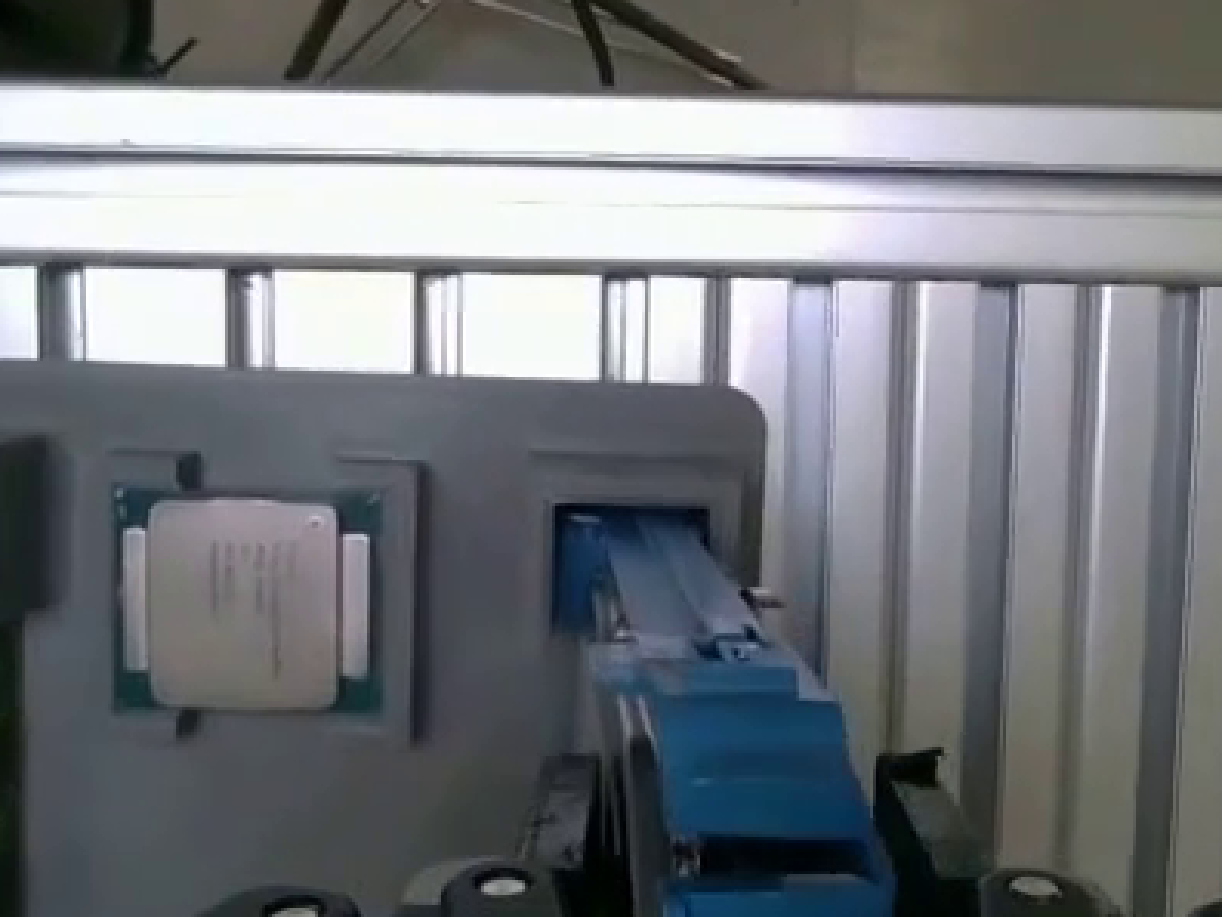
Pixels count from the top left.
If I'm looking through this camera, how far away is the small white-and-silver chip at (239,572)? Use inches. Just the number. 9.4
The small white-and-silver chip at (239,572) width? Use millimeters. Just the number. 43
